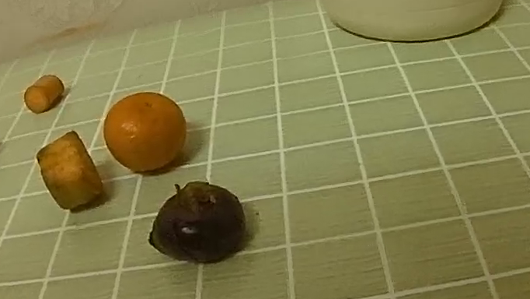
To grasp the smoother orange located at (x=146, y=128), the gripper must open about 0.04 metres.
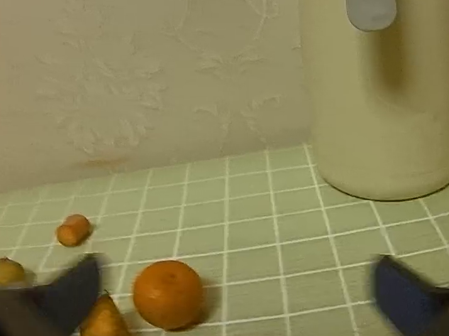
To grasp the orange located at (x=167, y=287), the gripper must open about 0.04 metres.
